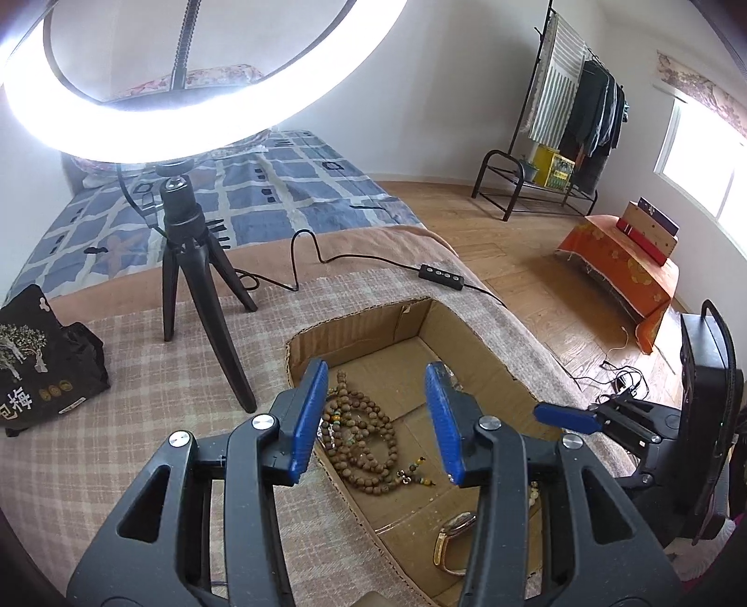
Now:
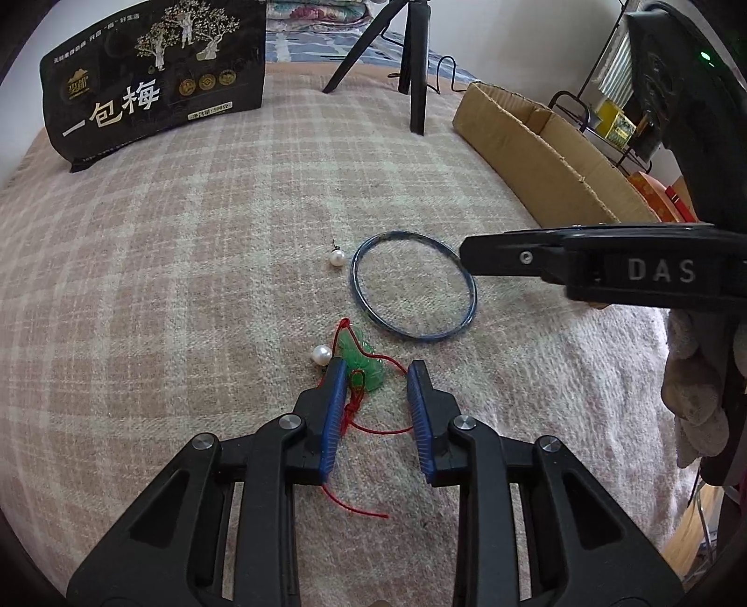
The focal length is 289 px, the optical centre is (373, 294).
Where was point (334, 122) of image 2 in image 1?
[160, 429]
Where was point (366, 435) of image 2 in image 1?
out of view
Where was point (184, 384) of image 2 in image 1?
out of view
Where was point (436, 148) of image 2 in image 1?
hidden
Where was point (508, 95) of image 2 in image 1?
[353, 320]
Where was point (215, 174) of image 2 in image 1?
[93, 508]
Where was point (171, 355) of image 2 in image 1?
out of view
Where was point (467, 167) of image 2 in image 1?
hidden
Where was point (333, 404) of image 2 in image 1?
on the gripper
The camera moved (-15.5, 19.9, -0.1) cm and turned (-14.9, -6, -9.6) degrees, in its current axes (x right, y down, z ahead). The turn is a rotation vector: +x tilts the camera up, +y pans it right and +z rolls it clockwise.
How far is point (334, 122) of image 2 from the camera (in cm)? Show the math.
Same point in image 1: (160, 429)
Lens distortion: too large to triangulate
Estimated depth ≈ 23.4 cm
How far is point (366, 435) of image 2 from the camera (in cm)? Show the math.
Same point in image 1: out of view, so can't triangulate
Estimated depth ≈ 10.9 cm
